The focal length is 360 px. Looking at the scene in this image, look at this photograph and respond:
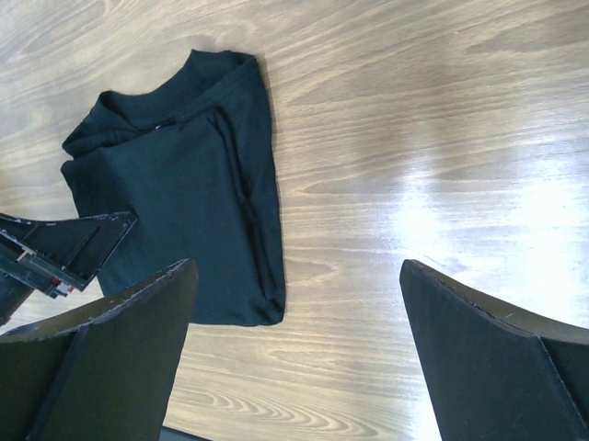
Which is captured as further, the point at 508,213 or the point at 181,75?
the point at 181,75

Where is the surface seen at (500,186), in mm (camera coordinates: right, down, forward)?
(132, -16, 233)

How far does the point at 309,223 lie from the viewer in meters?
0.301

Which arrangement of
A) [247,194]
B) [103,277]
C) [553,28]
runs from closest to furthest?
[553,28] → [247,194] → [103,277]

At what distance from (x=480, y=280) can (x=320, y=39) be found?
20.8 cm

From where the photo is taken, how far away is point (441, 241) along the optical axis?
258 millimetres

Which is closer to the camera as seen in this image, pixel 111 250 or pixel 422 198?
pixel 422 198

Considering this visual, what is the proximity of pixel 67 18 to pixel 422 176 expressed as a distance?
38.1 centimetres

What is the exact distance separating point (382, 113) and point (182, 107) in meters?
0.177

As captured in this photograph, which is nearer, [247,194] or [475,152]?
[475,152]

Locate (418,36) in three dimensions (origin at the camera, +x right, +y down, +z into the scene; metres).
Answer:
(0.078, -0.113, 0.233)

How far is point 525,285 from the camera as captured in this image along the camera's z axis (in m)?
0.241

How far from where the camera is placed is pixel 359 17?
245 millimetres

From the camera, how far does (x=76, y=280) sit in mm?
319

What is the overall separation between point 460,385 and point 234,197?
24.6 cm

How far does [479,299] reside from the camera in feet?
0.302

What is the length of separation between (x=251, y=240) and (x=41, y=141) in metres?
0.314

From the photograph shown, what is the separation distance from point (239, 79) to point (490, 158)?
0.192 metres

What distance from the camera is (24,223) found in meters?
0.299

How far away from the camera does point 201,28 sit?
0.982ft

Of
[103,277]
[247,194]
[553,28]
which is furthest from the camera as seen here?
[103,277]

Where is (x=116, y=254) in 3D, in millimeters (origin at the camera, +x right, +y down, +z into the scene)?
(-209, 50, 409)

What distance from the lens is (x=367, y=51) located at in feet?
0.814
